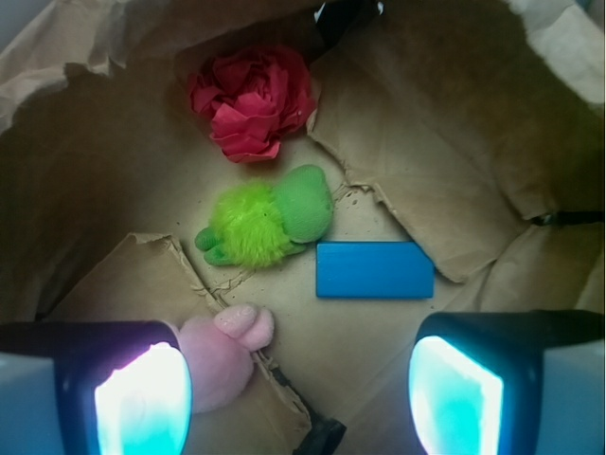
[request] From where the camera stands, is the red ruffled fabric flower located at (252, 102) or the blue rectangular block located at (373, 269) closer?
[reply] The red ruffled fabric flower is nearer the lens.
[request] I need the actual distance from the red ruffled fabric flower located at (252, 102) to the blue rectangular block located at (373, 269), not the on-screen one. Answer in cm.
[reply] My estimate is 9 centimetres.
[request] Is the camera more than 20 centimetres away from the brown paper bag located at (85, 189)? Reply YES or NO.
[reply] NO
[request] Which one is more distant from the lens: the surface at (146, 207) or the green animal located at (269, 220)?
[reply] That would be the surface at (146, 207).
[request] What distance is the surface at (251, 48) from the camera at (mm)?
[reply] About 138 millimetres from the camera.
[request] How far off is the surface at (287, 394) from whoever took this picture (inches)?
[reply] It's about 6 inches away.
